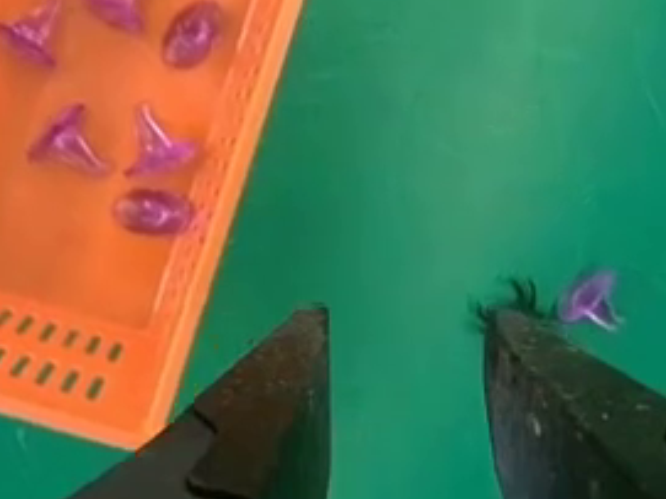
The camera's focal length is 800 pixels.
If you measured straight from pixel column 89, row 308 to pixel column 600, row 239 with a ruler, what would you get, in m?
About 0.171 metres.
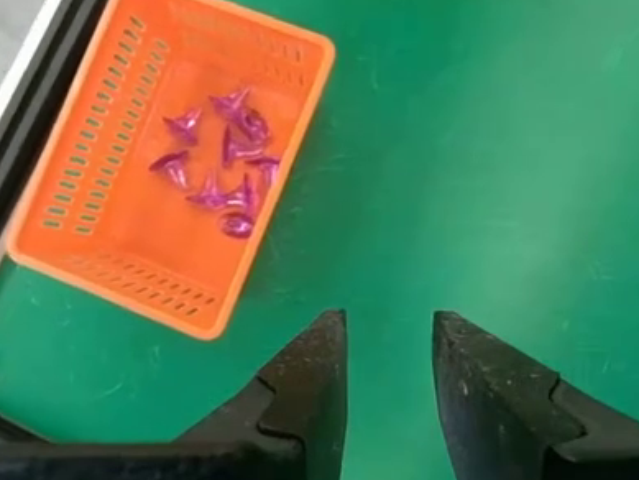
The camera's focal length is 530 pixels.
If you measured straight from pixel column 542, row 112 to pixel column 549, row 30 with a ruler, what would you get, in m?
About 0.049 metres.
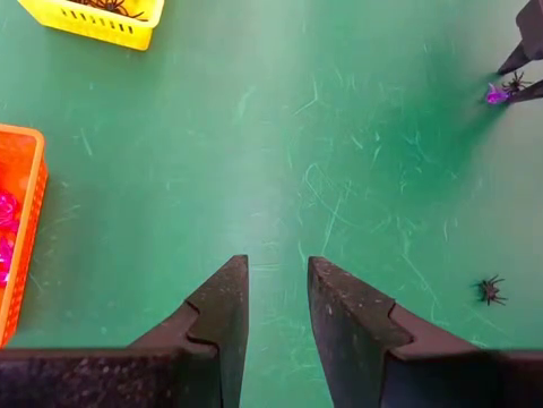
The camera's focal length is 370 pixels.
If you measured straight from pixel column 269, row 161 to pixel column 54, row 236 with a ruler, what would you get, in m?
About 0.188 metres.
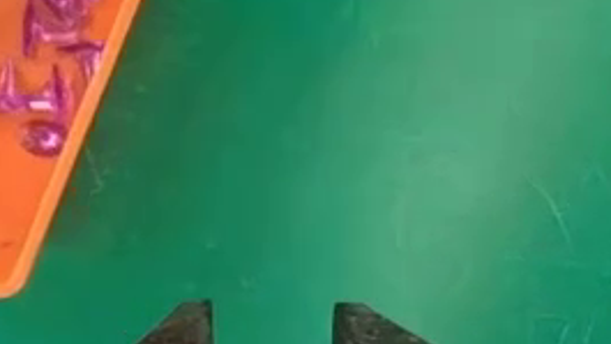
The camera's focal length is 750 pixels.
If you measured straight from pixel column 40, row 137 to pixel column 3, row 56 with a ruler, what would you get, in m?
About 0.037 metres.
